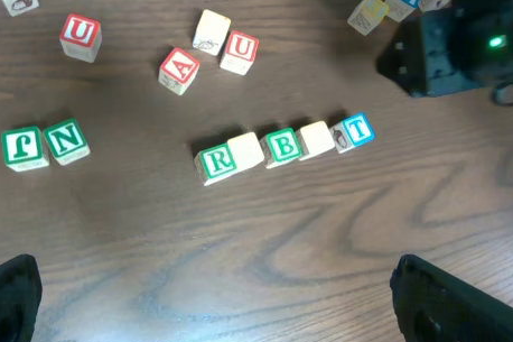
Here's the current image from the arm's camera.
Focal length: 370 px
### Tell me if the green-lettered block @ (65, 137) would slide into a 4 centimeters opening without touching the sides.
Yes.

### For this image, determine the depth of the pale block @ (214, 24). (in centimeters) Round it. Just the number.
38

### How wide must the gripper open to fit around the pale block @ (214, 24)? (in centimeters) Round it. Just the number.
3

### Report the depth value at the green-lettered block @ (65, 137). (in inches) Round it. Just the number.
12

